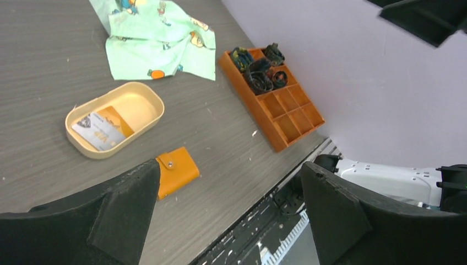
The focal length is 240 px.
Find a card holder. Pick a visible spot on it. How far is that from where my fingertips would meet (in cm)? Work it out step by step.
Where the fingertips would meet: pixel (229, 162), depth ≈ 14.9 cm
Card holder: pixel (179, 168), depth ≈ 50.2 cm
Forward = object depth - fingertip depth = 50.2 - 14.9 = 35.3 cm
Right of the fingertips ≈ -11.1 cm
Down from the fingertips ≈ 5.5 cm
Total distance = sqrt(forward^2 + right^2 + down^2) = sqrt(35.3^2 + (-11.1)^2 + 5.5^2) = 37.4 cm
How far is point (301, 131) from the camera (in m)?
0.756
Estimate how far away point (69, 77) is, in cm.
48.8
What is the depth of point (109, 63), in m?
0.550
